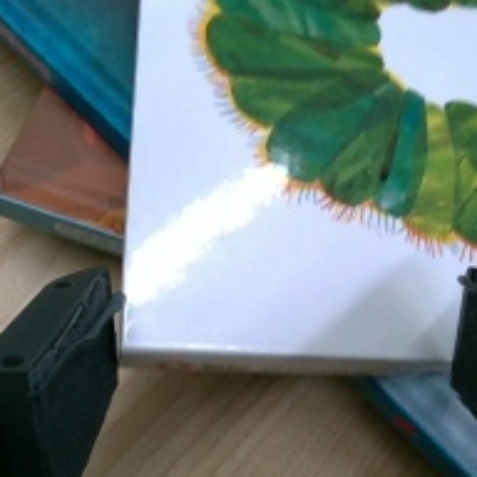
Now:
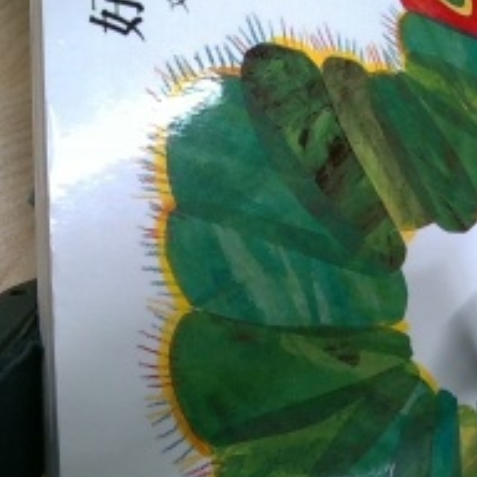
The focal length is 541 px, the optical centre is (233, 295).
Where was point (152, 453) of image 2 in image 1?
moved
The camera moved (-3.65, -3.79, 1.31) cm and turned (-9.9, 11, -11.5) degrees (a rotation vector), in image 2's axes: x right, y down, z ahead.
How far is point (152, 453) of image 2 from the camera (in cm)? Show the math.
In image 1: it moved, so can't triangulate
Depth by eye ≈ 7.5 cm
